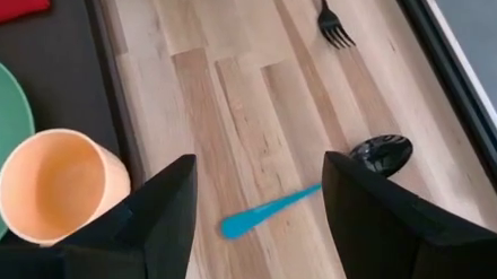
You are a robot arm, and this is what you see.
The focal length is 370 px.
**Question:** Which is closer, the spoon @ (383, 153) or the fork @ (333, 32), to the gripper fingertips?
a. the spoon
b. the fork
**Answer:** a.

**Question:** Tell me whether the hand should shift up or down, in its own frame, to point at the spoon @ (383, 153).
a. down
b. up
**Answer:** a.

